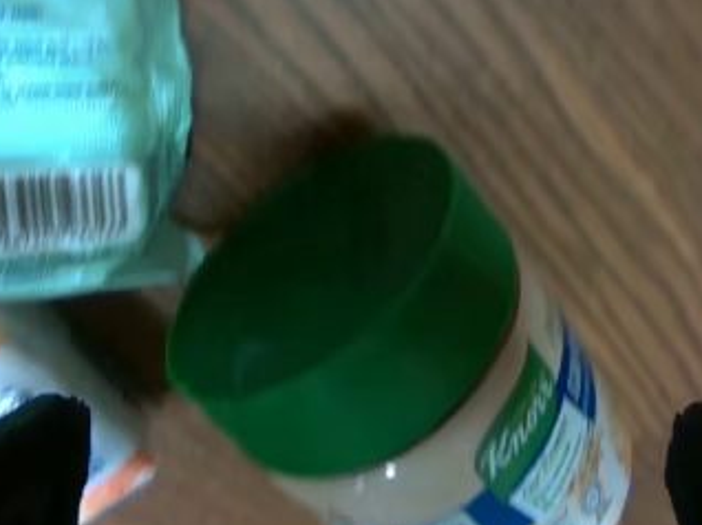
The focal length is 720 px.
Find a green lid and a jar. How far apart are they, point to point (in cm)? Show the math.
Green lid: at (347, 312), depth ≈ 11.8 cm
Jar: at (376, 354), depth ≈ 11.3 cm
Gap in the image plane ≈ 0.7 cm
Depth gap = 11.8 − 11.3 = 0.5 cm
Distance = √(gap in the image plane² + depth gap²) = √(0.7² + 0.5²) = 0.9 cm
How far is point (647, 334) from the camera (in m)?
0.22
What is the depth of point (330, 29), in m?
0.16
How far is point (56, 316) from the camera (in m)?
0.16
